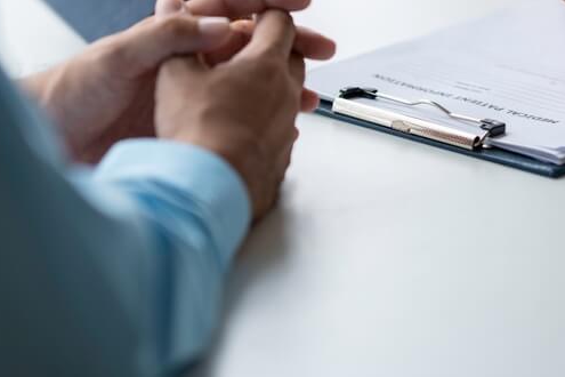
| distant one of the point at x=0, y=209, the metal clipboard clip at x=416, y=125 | metal clipboard clip at x=416, y=125 |
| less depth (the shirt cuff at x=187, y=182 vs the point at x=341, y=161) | shirt cuff at x=187, y=182 |
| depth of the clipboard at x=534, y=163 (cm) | 95.8 |
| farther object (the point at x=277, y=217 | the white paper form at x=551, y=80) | white paper form at x=551, y=80 |
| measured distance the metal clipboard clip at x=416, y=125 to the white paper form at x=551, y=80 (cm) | 10.7 |
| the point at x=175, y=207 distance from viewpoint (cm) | 79.8 |
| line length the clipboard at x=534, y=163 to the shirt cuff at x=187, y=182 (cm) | 22.2 |
